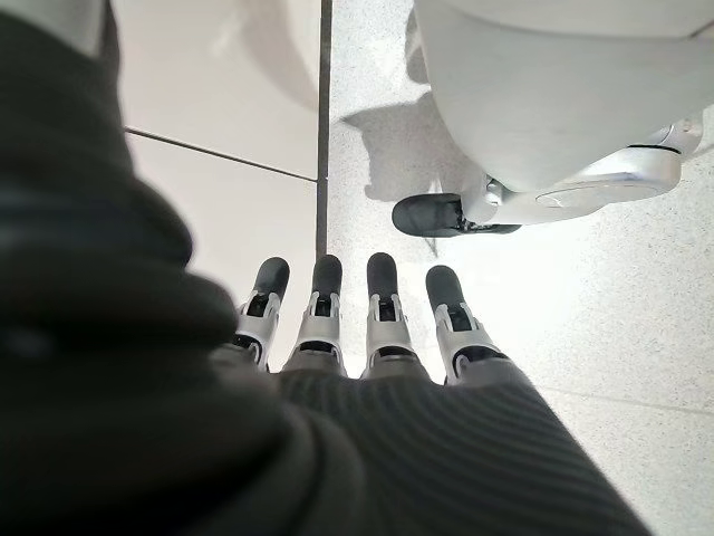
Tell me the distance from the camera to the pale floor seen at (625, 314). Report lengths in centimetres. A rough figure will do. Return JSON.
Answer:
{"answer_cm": 44}
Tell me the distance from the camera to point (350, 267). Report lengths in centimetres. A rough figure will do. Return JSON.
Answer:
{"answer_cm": 57}
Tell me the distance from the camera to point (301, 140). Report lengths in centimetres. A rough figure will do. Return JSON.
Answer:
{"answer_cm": 44}
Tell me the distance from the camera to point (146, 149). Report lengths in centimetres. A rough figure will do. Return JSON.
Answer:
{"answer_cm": 23}
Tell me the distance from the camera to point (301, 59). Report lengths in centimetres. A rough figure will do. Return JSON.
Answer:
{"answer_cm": 42}
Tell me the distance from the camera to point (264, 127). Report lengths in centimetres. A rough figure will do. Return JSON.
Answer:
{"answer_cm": 36}
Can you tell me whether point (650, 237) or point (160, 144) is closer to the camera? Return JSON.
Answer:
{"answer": "point (160, 144)"}
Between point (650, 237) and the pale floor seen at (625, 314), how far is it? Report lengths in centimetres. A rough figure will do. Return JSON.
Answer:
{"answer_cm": 10}
